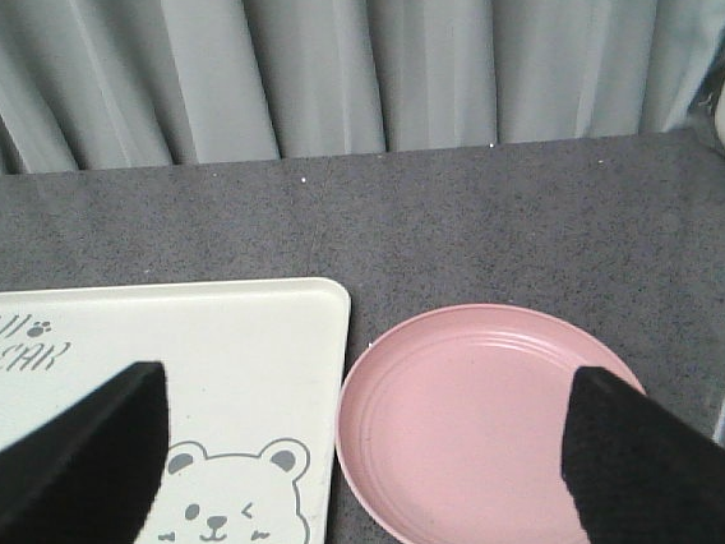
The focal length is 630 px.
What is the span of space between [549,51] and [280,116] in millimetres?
308

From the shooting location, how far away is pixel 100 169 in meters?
0.79

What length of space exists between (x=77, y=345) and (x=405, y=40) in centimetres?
44.4

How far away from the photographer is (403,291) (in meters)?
0.55

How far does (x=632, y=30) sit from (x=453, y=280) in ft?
1.09

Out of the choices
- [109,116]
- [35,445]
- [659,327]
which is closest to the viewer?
[35,445]

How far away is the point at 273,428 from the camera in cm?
44.7

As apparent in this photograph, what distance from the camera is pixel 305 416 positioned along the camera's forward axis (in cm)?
45.1

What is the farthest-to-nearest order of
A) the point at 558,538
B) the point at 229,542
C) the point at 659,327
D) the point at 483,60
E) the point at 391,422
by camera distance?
the point at 483,60, the point at 659,327, the point at 391,422, the point at 229,542, the point at 558,538

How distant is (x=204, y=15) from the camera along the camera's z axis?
2.115ft

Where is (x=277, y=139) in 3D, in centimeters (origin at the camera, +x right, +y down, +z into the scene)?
(-10.1, -15.8, 75.0)

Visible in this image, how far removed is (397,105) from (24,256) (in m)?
0.43

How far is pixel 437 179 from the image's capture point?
68.6cm

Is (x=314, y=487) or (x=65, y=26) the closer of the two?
(x=314, y=487)

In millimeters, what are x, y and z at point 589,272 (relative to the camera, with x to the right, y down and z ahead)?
(194, 1, 540)

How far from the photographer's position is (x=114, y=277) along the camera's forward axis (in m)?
0.61

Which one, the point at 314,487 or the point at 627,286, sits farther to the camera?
the point at 627,286

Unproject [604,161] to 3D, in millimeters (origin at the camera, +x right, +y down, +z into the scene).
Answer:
(260, -119, 676)

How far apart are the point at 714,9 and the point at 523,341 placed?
416mm

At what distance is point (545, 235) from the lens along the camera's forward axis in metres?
0.59

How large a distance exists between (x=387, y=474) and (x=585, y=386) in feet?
1.02

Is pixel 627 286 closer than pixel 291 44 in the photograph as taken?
Yes

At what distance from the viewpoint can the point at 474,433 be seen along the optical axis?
422 millimetres
